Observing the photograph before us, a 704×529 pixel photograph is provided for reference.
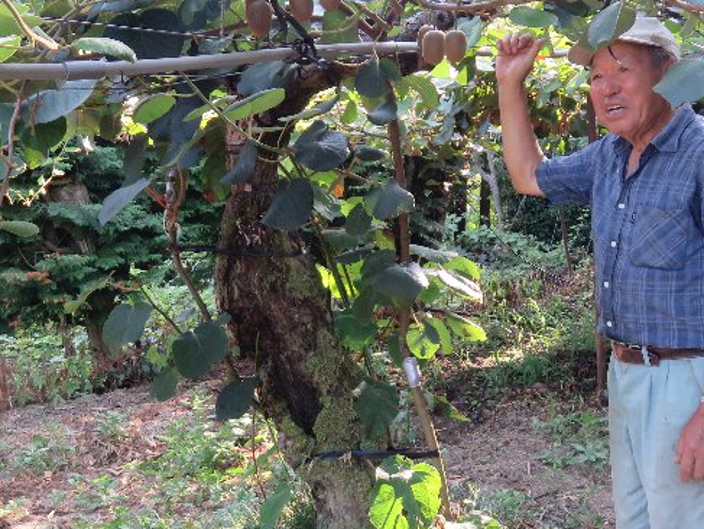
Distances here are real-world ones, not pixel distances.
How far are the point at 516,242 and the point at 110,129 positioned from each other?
5.40 m

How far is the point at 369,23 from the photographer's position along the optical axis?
1614mm

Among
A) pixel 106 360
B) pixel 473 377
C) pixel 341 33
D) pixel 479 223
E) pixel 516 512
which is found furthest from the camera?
pixel 479 223

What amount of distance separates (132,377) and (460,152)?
3066 millimetres

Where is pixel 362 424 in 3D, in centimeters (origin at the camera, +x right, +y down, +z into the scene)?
(2, 39, 203)

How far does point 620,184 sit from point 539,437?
2152 millimetres

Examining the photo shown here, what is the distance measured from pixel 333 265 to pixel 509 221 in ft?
21.9

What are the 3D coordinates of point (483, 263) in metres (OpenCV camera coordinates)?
(1.09, -0.02, 6.77)

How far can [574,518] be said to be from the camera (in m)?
2.83

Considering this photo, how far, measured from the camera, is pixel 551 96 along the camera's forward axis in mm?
3402

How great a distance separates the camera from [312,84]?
1.67 m

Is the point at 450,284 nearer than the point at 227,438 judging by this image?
Yes

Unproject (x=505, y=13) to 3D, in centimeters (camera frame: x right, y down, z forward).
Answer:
(27, -45, 143)

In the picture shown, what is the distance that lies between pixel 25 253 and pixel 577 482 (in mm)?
4184

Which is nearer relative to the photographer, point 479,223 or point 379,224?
point 379,224

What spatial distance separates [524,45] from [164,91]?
770 millimetres

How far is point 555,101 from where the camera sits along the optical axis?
3.66 metres

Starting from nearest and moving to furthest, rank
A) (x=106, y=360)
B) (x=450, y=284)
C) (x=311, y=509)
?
1. (x=450, y=284)
2. (x=311, y=509)
3. (x=106, y=360)

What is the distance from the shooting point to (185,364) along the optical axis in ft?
5.45

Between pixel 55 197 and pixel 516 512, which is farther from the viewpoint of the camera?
pixel 55 197

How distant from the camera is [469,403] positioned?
414 centimetres

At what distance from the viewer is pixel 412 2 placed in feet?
4.84

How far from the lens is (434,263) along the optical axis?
203 cm
